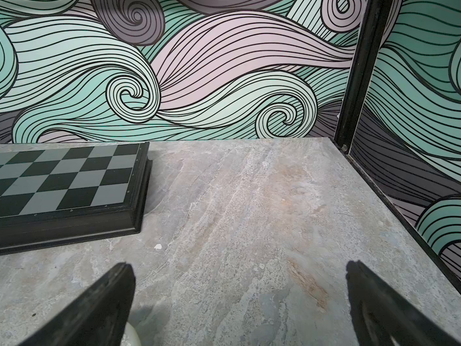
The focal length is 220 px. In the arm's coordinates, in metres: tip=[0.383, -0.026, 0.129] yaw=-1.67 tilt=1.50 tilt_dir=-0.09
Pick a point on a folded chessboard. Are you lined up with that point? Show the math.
Folded chessboard: at (29, 185)
Where the gripper would land if lowered straight down: below the image
Offset right in the image ≈ -0.271 m
Offset up in the image ≈ 0.161 m
Image right, in the arm's axes = (cos(yaw), sin(yaw)) = (cos(-1.67), sin(-1.67)) = (-0.099, -0.995)
Image up, in the arm's axes = (-sin(yaw), cos(yaw)) = (0.995, -0.099)
Move = offset right × image right + offset up × image up = -0.271 × (-0.099, -0.995) + 0.161 × (0.995, -0.099) = (0.187, 0.254) m
Goal = tip + move = (0.383, -0.026) + (0.187, 0.254) = (0.570, 0.228) m
Distance to move = √(0.187² + 0.254²) = 0.315 m
Lined up (within 0.02 m)? 0.315 ≥ 0.02, so no
